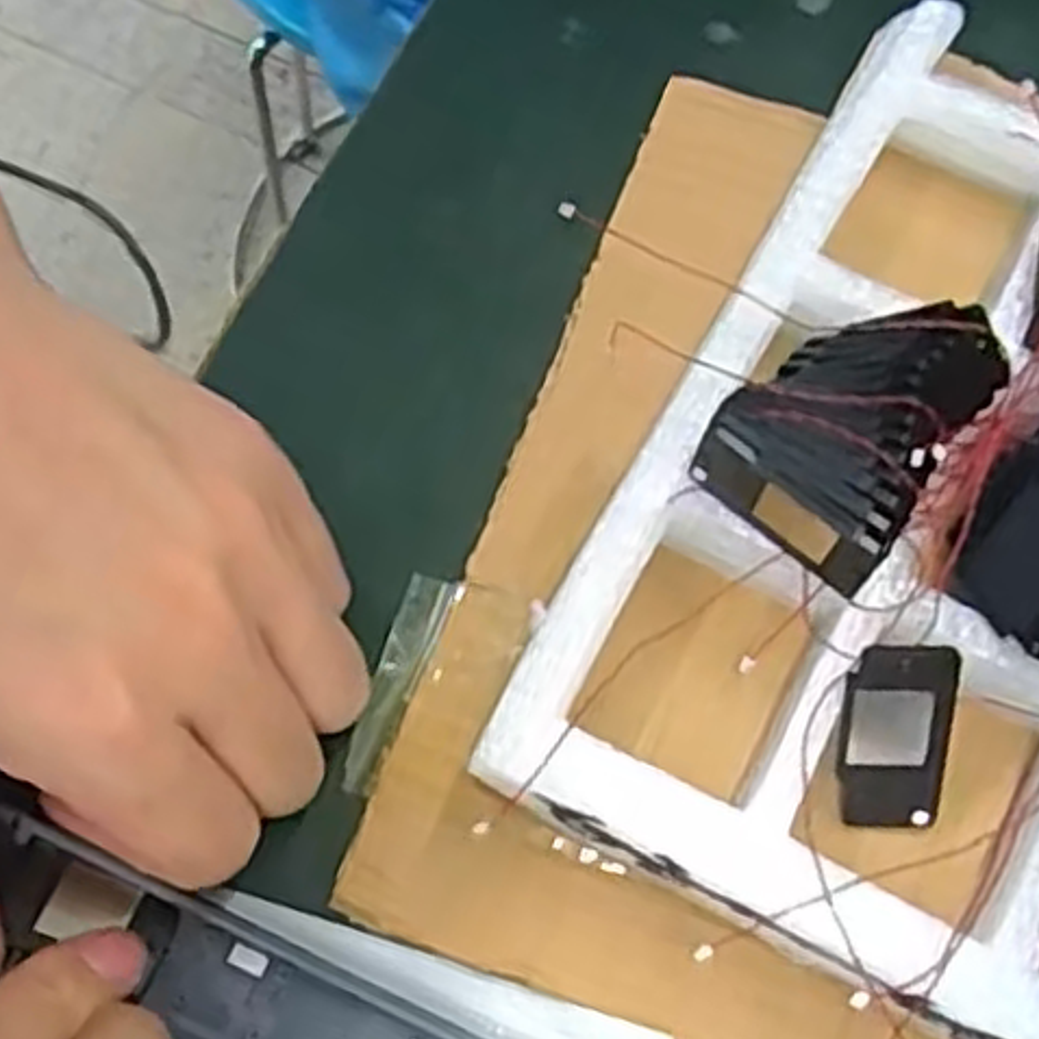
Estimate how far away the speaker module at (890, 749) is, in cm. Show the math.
Endpoints: (907, 646), (880, 828)
Real span ≈ 3.5 cm
Span in pixels = sqrt((907 - 880)^2 + (828 - 646)^2) = 184 px
Focal length ≈ 1300 px
Depth = focal length * real span / span in pixels = 1300 * 3.5 / 184 = 24.7 cm
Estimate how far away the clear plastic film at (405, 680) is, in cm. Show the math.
Endpoints: (479, 583), (346, 794)
Real span ≈ 5.3 cm
Span in pixels = sqrt((479 - 346)^2 + (794 - 583)^2) = 249 px
Depth = focal length * real span / span in pixels = 1300 * 5.3 / 249 = 27.7 cm
